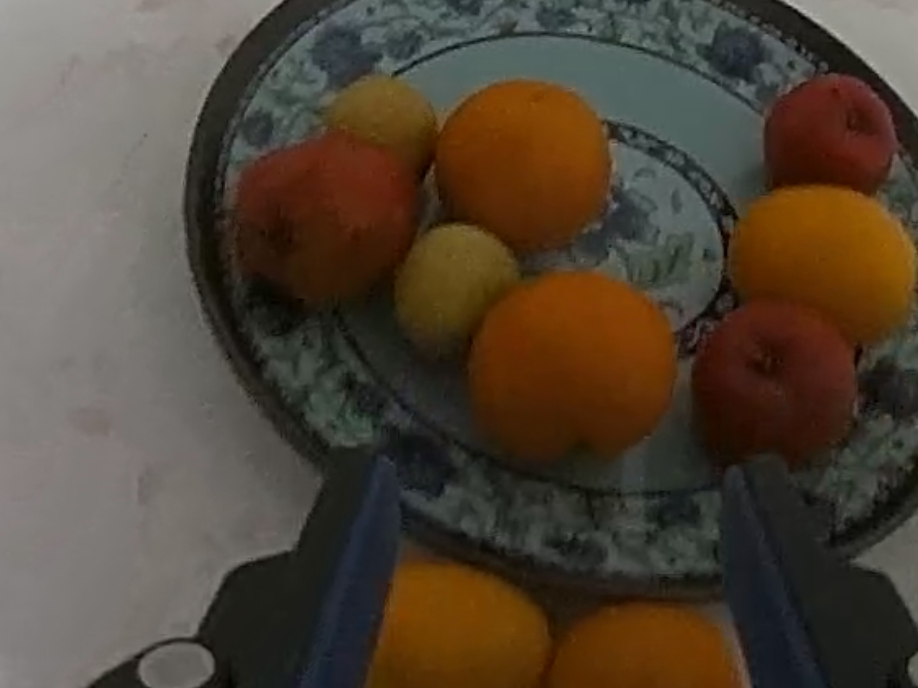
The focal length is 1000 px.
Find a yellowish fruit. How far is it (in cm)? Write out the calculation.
Pixel: (450, 274)
Endpoints: (406, 336), (490, 235)
Size in pixels = sqrt((490 - 406)^2 + (336 - 235)^2) = 131 px
Actual size ≈ 2.4 cm
Distance = focal length * actual size / size in pixels = 1000 * 2.4 / 131 = 18.3 cm
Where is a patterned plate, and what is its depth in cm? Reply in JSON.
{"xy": [669, 46], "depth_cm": 25.7}
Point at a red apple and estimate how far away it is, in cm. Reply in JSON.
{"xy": [832, 127], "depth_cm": 21.4}
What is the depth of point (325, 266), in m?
0.172
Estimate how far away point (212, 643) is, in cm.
8.2
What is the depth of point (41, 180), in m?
0.199
